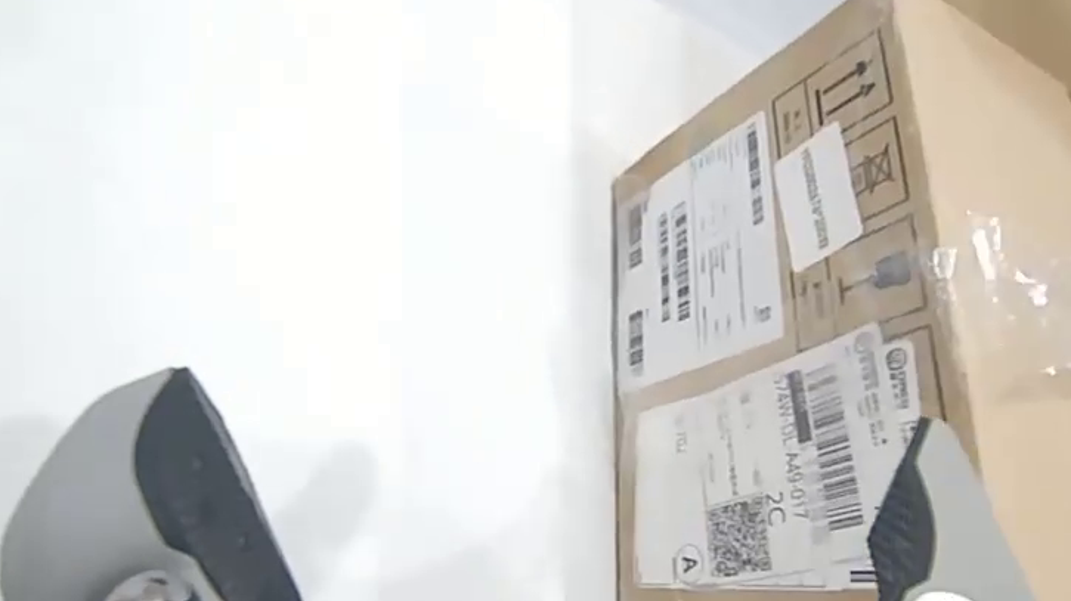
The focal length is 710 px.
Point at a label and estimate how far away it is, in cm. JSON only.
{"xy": [762, 480], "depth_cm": 25.3}
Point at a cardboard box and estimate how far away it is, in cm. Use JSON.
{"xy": [915, 214], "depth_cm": 22.3}
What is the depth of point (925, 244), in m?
0.218
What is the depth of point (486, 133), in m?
0.333
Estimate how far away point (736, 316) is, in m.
0.280
